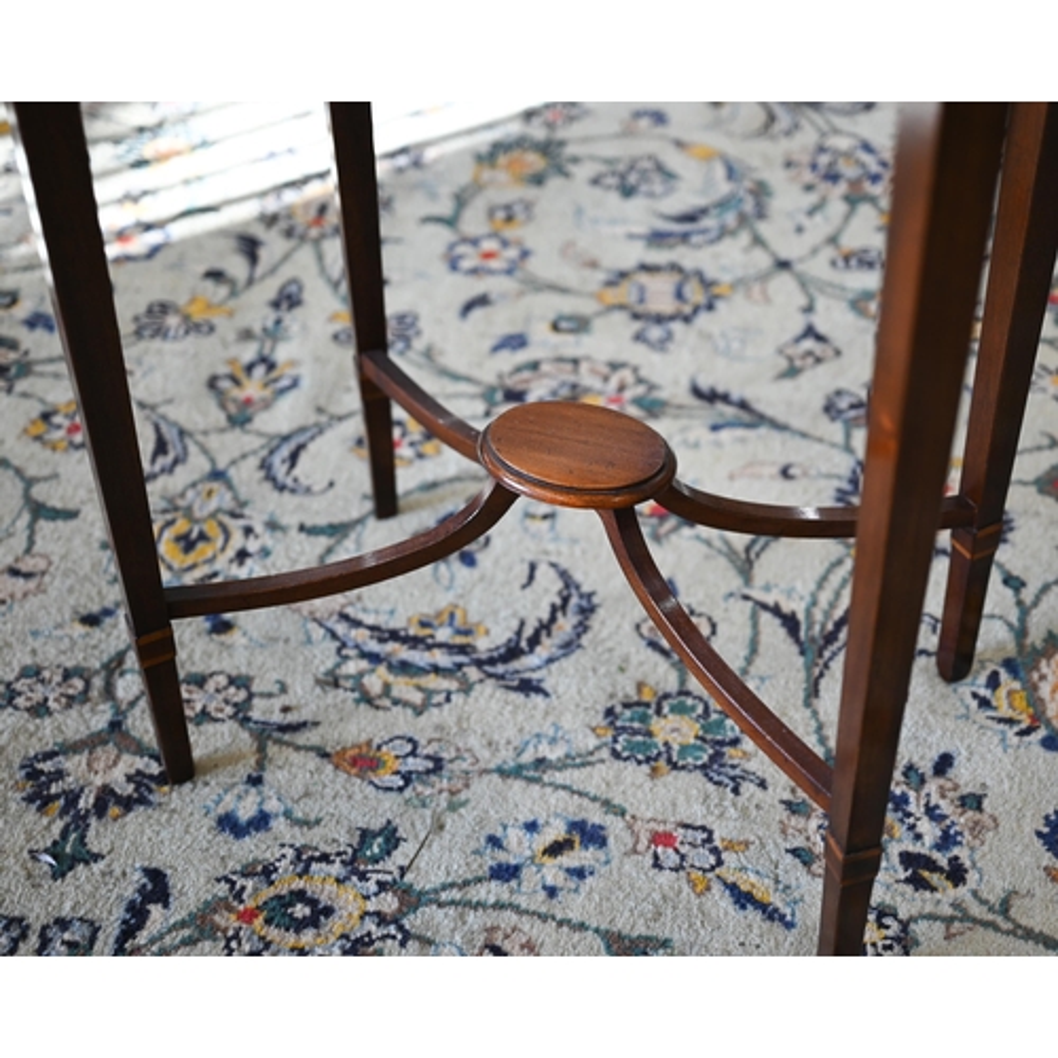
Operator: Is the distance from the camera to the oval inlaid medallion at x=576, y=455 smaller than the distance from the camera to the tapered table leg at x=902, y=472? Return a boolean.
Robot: false
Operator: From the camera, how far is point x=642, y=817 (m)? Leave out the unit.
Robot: 1.443
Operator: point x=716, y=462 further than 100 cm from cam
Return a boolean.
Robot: true
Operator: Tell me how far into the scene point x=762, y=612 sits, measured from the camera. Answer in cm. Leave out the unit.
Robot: 162.7
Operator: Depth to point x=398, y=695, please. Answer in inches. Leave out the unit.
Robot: 61.0
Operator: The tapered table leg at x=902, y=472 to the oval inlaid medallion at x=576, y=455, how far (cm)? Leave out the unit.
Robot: 37.4
